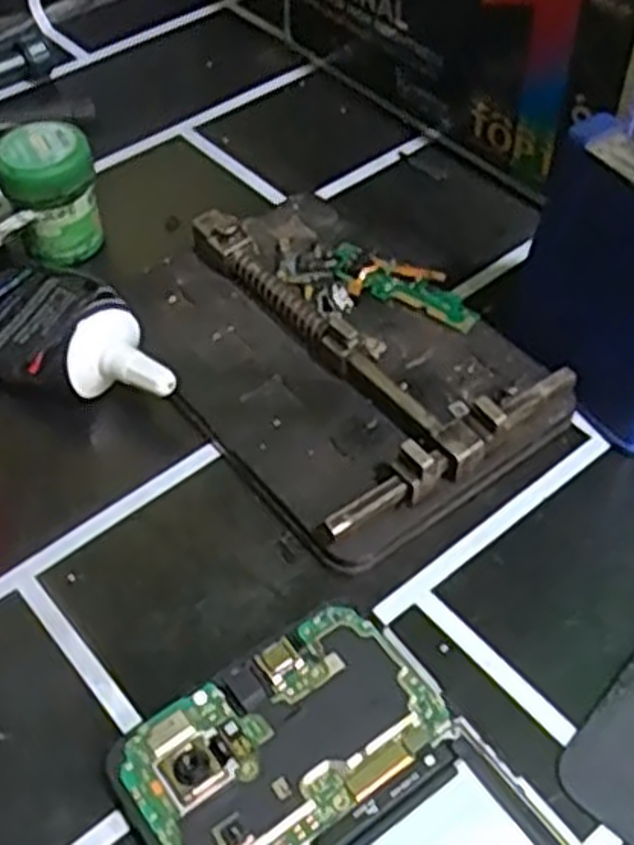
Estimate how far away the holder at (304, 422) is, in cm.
29.0
